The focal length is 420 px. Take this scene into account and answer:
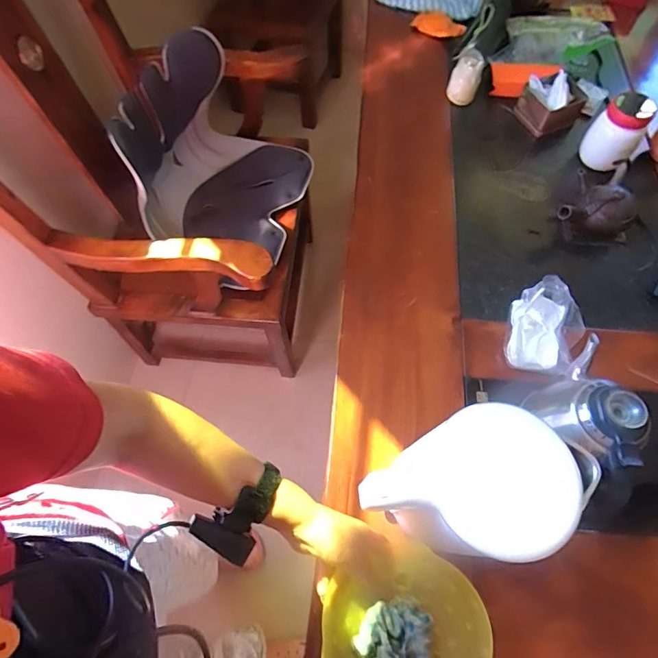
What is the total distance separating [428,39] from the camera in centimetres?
105.8

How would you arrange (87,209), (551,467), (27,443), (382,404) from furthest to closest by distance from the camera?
(87,209)
(382,404)
(551,467)
(27,443)

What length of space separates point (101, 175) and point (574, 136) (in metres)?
1.097

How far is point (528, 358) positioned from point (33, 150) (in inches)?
40.27

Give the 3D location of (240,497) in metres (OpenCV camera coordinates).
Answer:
(-0.089, 0.170, 0.422)

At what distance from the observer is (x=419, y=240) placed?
0.772 m

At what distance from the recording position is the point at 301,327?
1.540 m

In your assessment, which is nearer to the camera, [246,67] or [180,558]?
[180,558]

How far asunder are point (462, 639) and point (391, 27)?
1.282 metres

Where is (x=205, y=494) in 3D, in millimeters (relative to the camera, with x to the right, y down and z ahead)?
(-124, 166, 420)

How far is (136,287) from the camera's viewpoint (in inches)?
41.95

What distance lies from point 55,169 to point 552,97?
1.070 meters

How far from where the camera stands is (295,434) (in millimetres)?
1288

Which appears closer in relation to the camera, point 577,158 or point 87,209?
point 577,158

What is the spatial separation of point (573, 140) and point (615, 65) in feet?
0.799

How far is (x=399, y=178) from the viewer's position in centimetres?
82.8

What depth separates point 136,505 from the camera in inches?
25.33

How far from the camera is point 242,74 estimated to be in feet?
3.518

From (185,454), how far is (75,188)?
33.96 inches

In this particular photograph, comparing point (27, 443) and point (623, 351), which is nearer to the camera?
point (27, 443)

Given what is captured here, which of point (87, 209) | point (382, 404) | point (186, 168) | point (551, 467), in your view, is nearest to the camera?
point (551, 467)

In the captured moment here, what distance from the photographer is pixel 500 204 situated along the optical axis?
84.3 centimetres

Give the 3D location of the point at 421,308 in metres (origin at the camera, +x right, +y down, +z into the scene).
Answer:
(0.156, -0.035, 0.710)
